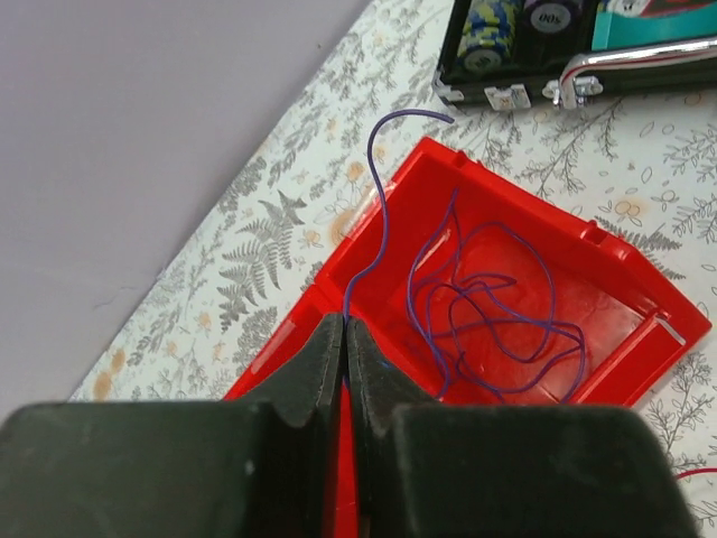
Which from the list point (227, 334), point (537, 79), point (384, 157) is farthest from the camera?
point (227, 334)

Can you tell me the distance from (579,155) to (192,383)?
0.406 meters

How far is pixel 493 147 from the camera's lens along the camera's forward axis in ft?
1.103

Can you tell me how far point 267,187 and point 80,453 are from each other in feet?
1.508

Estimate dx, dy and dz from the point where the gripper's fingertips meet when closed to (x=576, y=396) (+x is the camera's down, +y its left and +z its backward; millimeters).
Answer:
(45, -117, -73)

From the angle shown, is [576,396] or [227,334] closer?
[576,396]

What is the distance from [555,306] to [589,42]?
0.178 meters

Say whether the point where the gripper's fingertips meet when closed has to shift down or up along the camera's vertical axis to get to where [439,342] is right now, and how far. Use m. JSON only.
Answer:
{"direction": "down", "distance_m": 0.031}

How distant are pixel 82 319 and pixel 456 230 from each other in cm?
45.0

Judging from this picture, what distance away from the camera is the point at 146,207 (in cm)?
47.6

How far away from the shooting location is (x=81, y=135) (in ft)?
1.296

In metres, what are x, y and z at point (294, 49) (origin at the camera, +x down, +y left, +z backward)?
(-0.235, 0.059, -0.460)

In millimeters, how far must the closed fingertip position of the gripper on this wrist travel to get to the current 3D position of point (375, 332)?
109

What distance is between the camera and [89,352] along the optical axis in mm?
555

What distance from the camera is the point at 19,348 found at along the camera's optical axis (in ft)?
1.624

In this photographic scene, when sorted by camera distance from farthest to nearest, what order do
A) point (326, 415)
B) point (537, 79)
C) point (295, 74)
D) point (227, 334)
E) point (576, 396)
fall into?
point (295, 74) → point (227, 334) → point (537, 79) → point (576, 396) → point (326, 415)

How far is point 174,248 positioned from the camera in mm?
530

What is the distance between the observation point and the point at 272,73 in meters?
0.463

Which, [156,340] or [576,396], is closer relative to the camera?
[576,396]

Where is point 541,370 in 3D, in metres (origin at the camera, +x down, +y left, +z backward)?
(0.060, -0.119, -0.271)

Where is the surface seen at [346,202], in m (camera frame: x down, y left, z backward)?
(-0.065, 0.003, -0.404)

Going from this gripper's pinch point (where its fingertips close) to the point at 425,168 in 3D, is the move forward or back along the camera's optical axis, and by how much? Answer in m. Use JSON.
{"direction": "forward", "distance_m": 0.131}

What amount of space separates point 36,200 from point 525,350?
44.3cm

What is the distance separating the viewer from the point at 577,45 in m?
0.304

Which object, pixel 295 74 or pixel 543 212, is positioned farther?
pixel 295 74

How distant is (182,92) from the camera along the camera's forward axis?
42.3cm

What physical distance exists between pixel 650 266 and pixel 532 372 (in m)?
0.101
